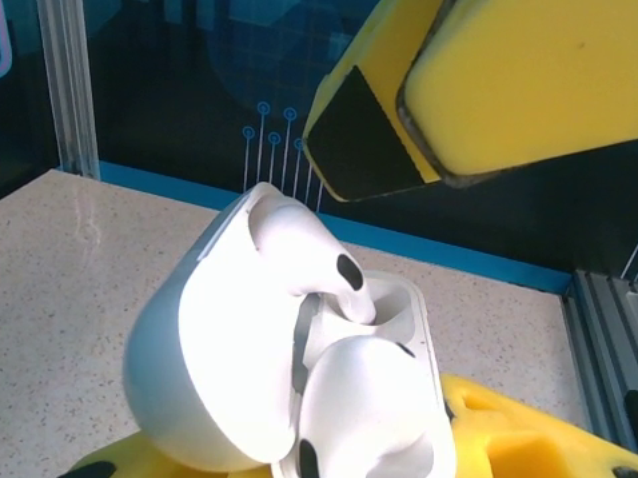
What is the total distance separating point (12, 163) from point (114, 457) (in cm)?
72.8

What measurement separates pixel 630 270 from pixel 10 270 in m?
0.745

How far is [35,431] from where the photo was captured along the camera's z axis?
1.365 ft

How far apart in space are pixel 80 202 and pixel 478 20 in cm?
70.3

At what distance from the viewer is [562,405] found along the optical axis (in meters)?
0.490

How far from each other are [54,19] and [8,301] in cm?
36.4

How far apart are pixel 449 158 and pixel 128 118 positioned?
754 mm

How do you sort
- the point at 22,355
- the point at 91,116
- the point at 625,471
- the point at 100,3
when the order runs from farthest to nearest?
1. the point at 91,116
2. the point at 100,3
3. the point at 22,355
4. the point at 625,471

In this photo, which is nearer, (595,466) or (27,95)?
(595,466)

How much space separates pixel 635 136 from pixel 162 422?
62 millimetres

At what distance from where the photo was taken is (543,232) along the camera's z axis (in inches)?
26.40

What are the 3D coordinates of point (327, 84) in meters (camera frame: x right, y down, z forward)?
(0.002, -0.035, 0.117)

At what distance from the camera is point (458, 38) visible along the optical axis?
2.40 inches

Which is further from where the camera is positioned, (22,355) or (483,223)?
(483,223)

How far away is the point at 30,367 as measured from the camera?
464mm

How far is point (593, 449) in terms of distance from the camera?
0.064 metres

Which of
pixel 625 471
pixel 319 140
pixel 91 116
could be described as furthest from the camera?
pixel 91 116

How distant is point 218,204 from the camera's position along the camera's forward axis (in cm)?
74.0

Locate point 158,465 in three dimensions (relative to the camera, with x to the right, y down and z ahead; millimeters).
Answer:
(-19, 27, 64)

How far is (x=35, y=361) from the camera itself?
1.546ft

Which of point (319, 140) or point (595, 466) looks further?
point (319, 140)

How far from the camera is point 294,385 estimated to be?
6.3 cm

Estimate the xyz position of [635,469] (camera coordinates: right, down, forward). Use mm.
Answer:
(39, 28, 62)
